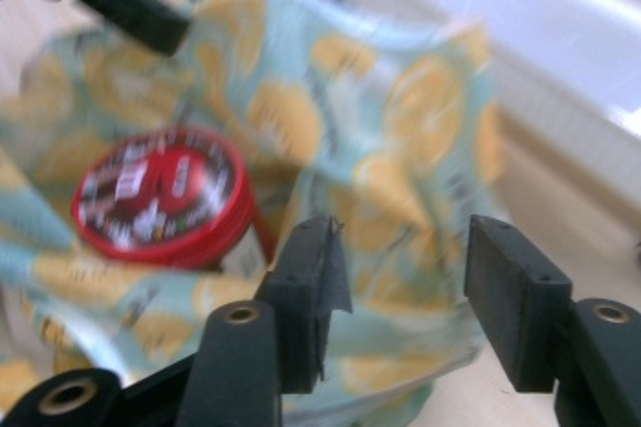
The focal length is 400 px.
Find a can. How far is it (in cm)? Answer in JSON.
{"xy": [160, 208], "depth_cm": 14.5}
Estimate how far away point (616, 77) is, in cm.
27.0
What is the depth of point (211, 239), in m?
0.145
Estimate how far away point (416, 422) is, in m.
0.177
